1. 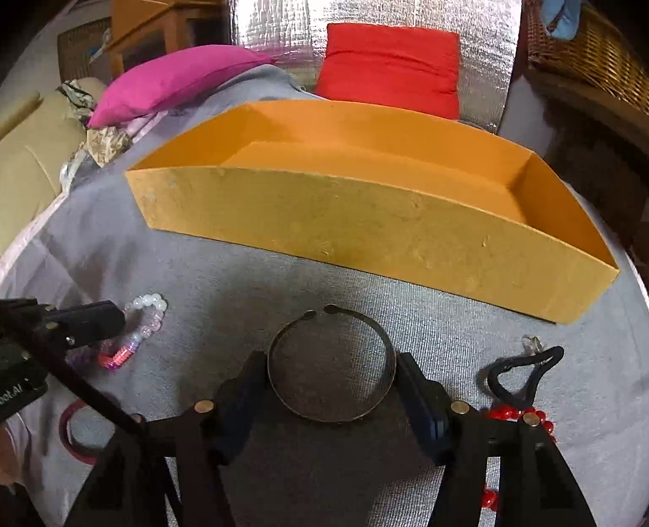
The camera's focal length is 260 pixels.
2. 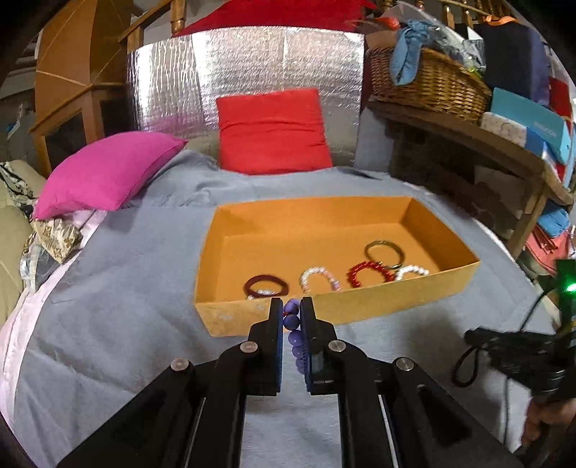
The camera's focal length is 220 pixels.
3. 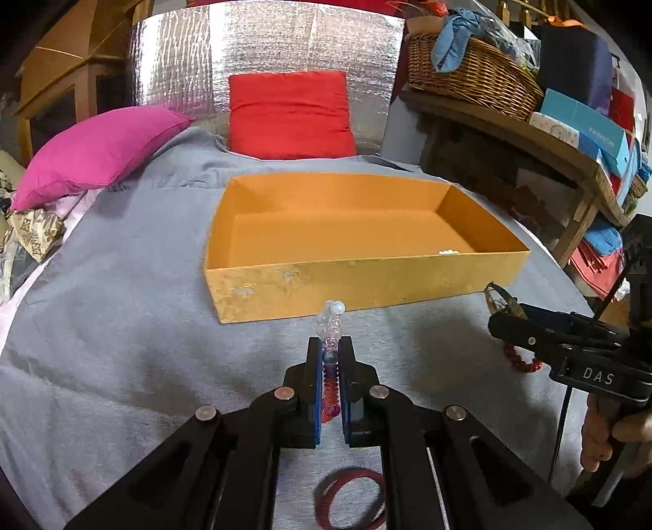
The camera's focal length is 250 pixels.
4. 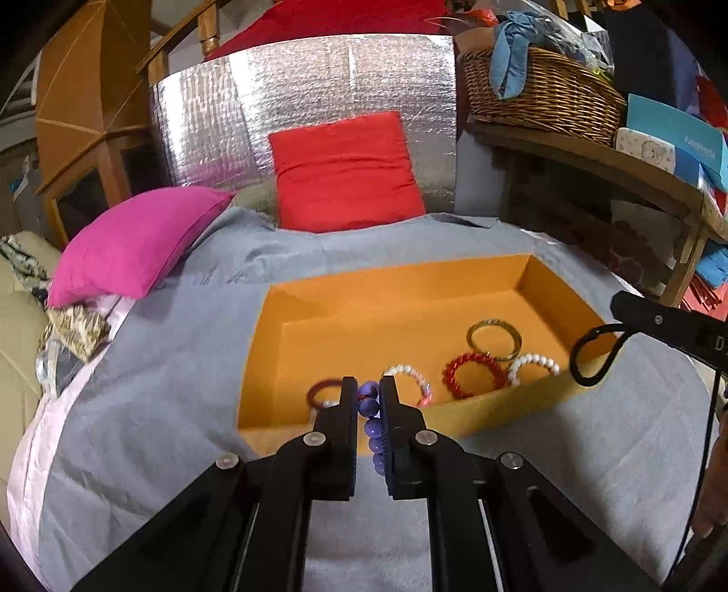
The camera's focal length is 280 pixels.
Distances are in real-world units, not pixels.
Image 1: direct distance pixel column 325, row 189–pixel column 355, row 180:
16 millimetres
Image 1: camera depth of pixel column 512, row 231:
99 millimetres
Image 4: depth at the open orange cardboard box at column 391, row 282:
345 millimetres
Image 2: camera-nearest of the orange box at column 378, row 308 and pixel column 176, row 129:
The orange box at column 378, row 308
